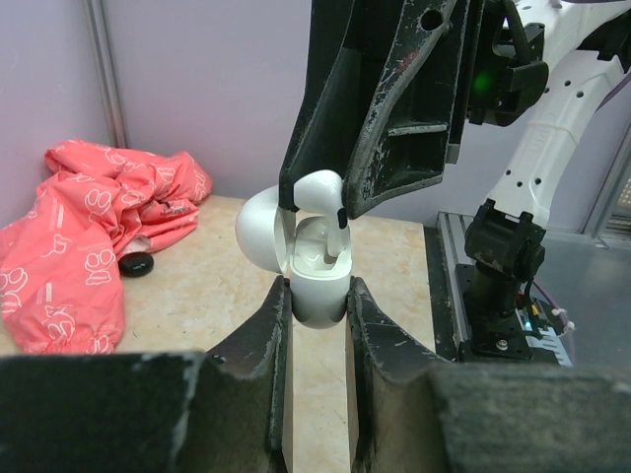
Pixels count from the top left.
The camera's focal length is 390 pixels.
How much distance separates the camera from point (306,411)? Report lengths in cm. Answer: 38.4 centimeters
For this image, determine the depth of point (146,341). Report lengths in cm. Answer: 45.3 centimeters
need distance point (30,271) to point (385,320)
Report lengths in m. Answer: 0.554 meters
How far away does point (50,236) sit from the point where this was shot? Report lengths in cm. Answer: 54.6 centimeters
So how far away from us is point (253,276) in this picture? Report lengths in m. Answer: 0.581 meters
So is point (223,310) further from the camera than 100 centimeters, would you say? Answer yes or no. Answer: No
